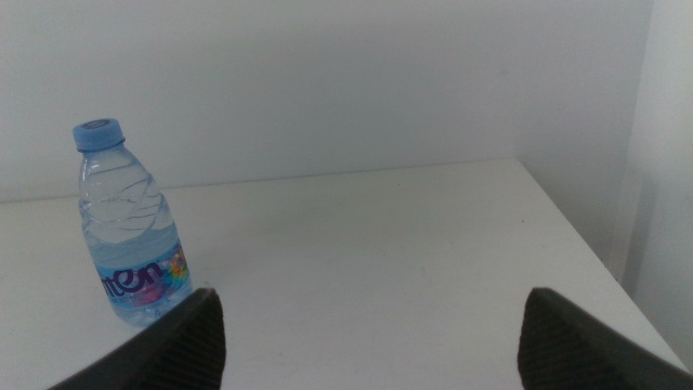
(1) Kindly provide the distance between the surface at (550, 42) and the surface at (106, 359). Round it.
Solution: Around 61 cm
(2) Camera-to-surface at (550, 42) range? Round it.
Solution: Around 58 cm
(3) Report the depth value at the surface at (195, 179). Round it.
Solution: Around 65 cm
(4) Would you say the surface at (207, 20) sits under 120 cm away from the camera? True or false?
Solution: True
